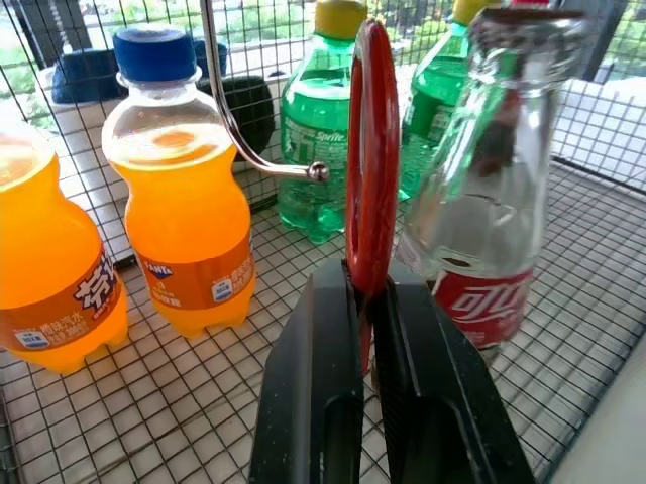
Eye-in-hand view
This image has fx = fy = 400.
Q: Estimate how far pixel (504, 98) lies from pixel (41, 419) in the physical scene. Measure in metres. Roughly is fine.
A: 0.28 m.
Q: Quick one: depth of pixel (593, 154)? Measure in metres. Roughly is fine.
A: 0.46 m.
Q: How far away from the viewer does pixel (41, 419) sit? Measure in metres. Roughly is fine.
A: 0.23 m.
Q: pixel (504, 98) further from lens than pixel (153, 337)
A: No.
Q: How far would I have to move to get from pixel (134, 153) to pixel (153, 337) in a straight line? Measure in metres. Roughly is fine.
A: 0.14 m.
